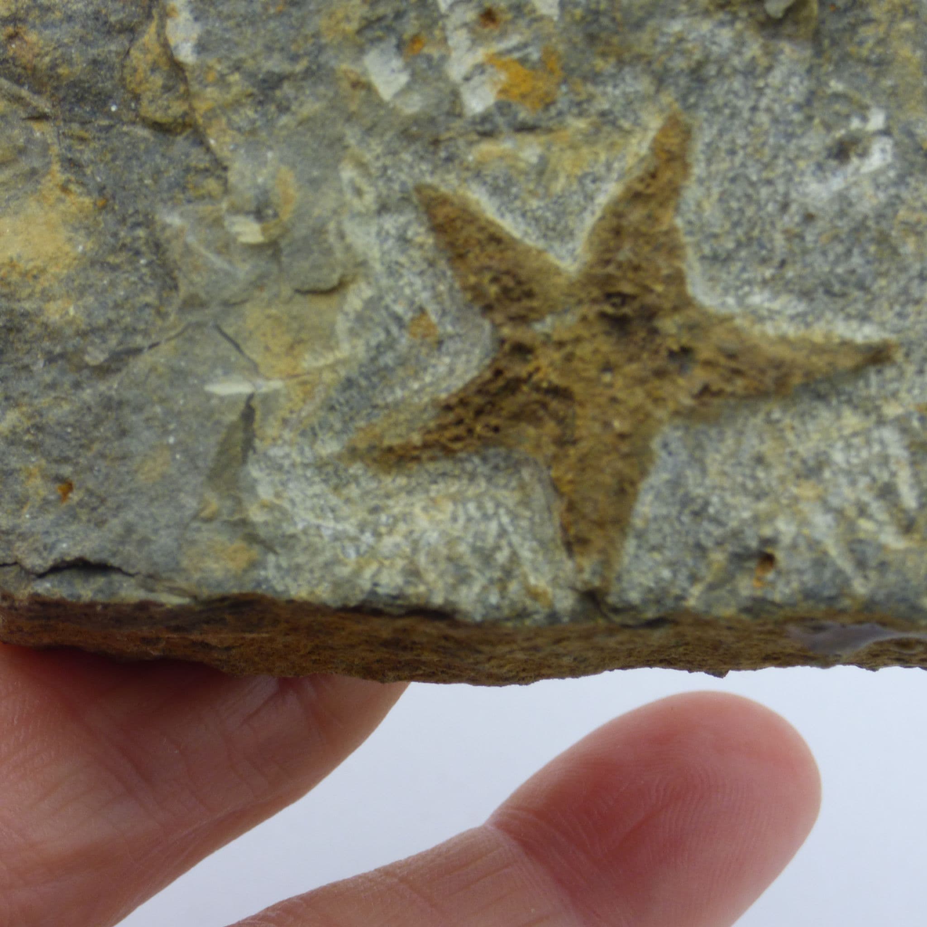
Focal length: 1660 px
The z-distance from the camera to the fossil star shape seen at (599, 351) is 11.1 centimeters.
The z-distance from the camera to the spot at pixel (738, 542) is 10.8 centimeters.
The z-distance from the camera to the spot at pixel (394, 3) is 11.2 centimeters.
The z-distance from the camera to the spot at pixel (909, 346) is 10.8 centimeters.
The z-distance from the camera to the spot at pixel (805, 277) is 10.9 centimeters.
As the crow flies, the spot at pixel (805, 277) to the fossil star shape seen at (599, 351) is 1.4 centimeters.
